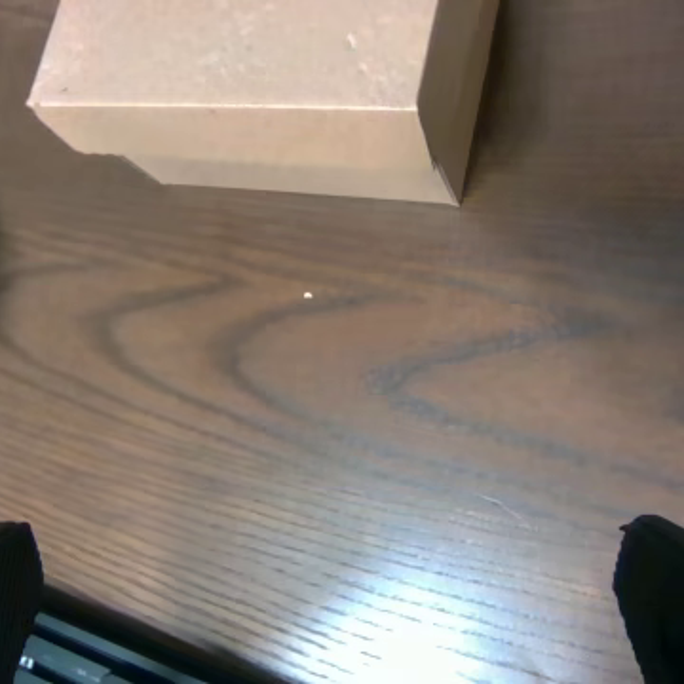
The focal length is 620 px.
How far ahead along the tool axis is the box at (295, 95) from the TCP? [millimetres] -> About 186 mm along the axis.
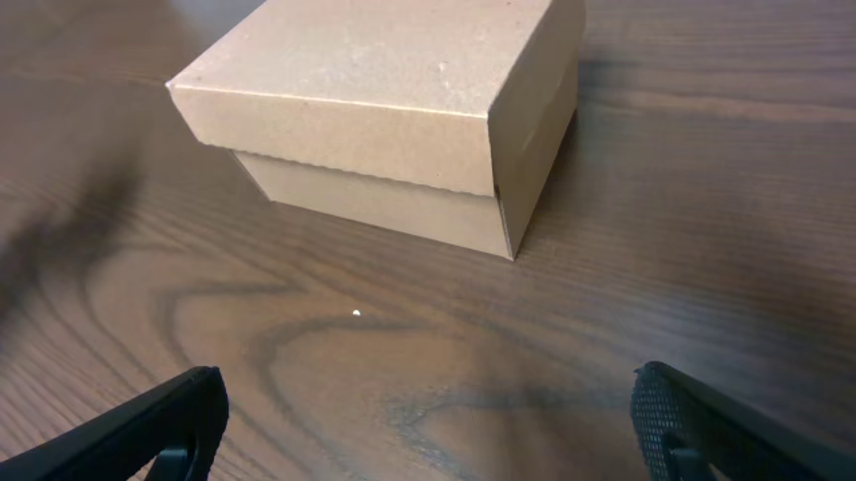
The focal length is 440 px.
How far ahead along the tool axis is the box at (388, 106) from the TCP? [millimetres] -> About 111 mm along the axis.
